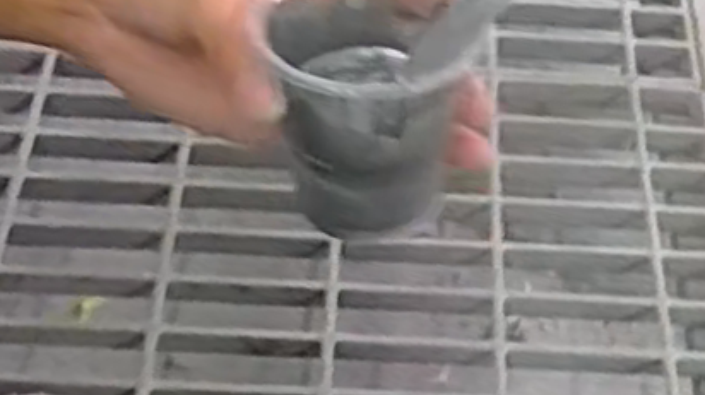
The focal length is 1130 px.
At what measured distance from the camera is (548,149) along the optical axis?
866 mm

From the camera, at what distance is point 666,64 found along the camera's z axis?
2.978 feet

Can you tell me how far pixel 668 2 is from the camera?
944 mm

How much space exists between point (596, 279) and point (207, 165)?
11.64 inches

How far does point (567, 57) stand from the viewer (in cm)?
92.7

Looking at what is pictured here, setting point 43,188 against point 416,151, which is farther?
point 43,188

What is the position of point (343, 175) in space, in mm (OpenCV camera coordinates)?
(-3, -7, 374)

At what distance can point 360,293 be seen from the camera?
77.6cm

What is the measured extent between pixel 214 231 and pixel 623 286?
0.959ft

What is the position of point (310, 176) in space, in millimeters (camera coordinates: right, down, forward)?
(-14, -7, 383)

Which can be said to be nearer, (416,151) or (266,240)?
(416,151)

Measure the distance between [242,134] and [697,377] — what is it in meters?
0.46

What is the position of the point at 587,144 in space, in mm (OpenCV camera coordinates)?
(183, -41, 871)

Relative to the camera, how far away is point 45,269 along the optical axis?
78.2 centimetres

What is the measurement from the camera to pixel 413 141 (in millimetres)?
372

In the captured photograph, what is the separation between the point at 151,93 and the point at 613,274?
1.527 feet

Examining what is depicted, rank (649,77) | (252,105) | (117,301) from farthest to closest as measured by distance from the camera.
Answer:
(649,77)
(117,301)
(252,105)

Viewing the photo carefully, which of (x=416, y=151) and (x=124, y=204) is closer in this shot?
(x=416, y=151)

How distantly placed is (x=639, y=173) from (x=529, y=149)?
86 mm

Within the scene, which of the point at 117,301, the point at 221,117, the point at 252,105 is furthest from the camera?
the point at 117,301

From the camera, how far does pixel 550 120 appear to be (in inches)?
34.78

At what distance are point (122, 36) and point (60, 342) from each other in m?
0.39

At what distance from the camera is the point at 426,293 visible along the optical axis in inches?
30.48
